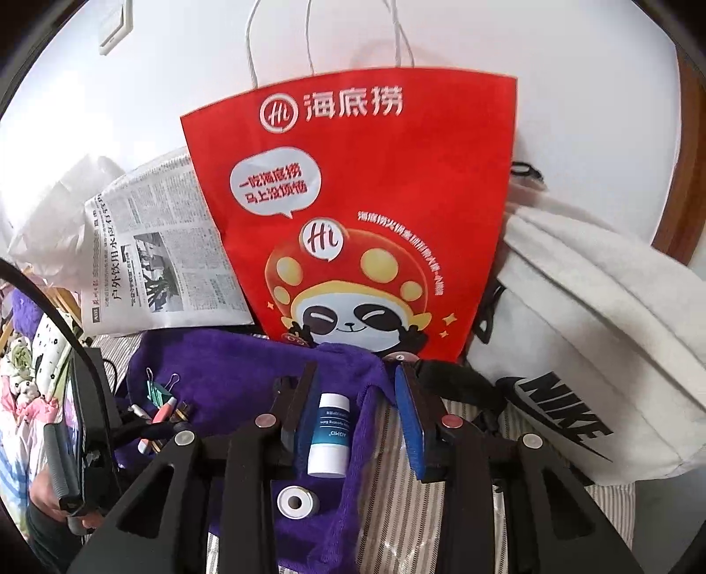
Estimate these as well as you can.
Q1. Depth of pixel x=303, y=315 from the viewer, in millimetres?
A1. 253 mm

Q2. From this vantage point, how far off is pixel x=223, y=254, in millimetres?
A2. 234 mm

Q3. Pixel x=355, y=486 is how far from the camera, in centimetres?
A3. 17.4 cm

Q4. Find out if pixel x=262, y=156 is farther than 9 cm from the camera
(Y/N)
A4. Y

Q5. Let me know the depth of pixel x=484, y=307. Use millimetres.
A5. 215 mm

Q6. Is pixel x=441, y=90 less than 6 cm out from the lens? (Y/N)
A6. N

